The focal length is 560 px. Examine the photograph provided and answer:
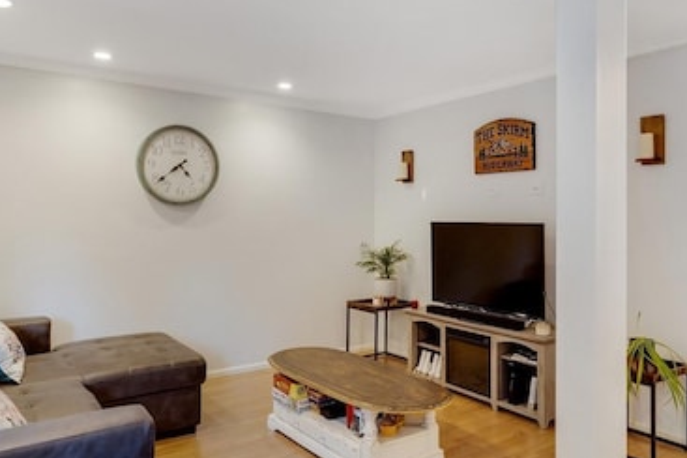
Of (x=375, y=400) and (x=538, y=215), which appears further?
(x=538, y=215)

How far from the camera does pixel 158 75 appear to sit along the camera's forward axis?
4373 millimetres

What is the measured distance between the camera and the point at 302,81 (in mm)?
4416

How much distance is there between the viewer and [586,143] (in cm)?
196

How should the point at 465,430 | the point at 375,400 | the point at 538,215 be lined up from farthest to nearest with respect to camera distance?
the point at 538,215
the point at 465,430
the point at 375,400

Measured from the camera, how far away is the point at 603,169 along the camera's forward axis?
195cm

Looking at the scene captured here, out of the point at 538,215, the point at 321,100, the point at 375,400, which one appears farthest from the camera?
the point at 321,100

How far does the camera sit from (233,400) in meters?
4.10

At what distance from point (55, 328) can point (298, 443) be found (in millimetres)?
2001

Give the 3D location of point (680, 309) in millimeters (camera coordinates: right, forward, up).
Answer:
(1909, 2989, -454)

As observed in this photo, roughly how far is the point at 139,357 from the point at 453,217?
261cm

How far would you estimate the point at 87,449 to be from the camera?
1828mm

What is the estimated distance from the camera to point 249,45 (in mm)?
3585

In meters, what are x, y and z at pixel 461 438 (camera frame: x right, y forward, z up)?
(0.71, 3.26, -1.24)

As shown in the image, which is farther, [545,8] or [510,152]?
[510,152]

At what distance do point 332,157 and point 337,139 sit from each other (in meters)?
0.19

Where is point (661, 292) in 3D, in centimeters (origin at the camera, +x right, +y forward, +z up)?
(185, 308, -37)

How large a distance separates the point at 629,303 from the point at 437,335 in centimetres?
174

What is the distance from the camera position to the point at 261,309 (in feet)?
16.3

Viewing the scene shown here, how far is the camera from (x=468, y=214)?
4.56m

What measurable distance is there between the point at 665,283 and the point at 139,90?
153 inches

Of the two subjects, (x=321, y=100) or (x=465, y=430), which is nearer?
(x=465, y=430)

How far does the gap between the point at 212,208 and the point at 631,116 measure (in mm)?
3200
